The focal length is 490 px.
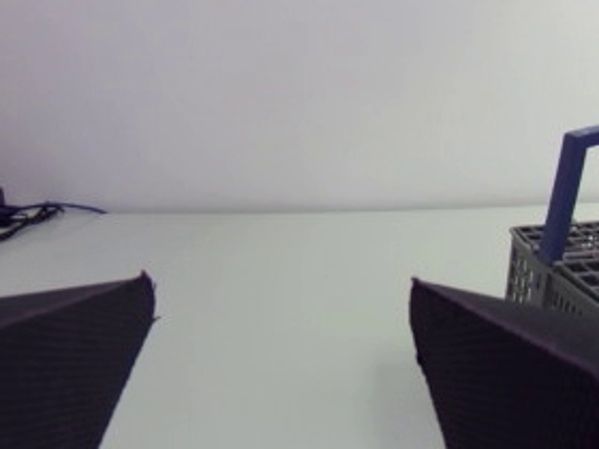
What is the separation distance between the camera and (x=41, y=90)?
0.742m

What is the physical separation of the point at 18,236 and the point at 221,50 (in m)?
0.450

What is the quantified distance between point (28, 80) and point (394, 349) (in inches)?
29.07

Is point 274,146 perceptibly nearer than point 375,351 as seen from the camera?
No

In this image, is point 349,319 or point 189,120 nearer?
point 349,319

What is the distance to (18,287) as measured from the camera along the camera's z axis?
524 mm

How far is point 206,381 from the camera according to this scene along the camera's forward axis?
1.256ft

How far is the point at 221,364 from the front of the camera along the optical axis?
408mm

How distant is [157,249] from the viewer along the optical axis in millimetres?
659

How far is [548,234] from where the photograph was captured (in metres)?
0.293

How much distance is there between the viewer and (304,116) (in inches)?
30.19

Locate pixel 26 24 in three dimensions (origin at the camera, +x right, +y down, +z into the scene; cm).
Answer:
(-48.4, -33.6, 70.1)

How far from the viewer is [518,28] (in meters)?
0.719

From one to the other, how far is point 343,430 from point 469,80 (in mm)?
626

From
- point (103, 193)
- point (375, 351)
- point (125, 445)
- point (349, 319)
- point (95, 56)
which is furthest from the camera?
point (103, 193)

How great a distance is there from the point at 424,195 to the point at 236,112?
13.71 inches

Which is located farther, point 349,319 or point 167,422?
point 349,319

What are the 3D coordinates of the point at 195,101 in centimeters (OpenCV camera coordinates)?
(-16.9, -19.7, 75.6)

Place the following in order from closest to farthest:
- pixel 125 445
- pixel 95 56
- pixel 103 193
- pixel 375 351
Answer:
1. pixel 125 445
2. pixel 375 351
3. pixel 95 56
4. pixel 103 193

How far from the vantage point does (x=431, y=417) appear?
0.330m

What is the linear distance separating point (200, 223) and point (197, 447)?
49.3 cm

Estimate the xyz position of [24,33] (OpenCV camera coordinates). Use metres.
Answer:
(-0.489, -0.322, 0.706)

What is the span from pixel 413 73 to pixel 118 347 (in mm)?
742
